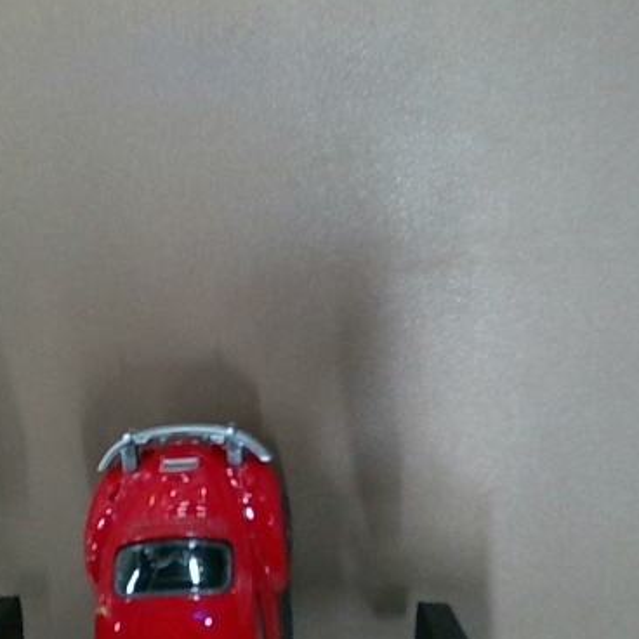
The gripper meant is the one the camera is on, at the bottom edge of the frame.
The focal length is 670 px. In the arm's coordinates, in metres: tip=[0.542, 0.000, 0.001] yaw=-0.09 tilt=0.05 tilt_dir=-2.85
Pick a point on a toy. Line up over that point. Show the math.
Toy: pixel (186, 532)
Spot straight below the gripper: (225, 618)
Gap right in the picture: about -0.004 m
Gap up in the picture: about 0.033 m
Picture right, in the arm's axes = (cos(yaw), sin(yaw)) = (cos(-0.09), sin(-0.09)) = (0.996, -0.090)
Picture up, in the arm's axes = (-sin(yaw), cos(yaw)) = (0.090, 0.996)
Move = gap right * picture right + gap up * picture up = -0.004 * (0.996, -0.090) + 0.033 * (0.090, 0.996) = (-0.001, 0.033) m
New position = tip + move = (0.542, 0.000) + (-0.001, 0.033) = (0.541, 0.033) m
Distance to move = sqrt((-0.001)^2 + 0.033^2) = 0.033 m
Lined up already (within 0.02 m)? 0.033 >= 0.02, so no
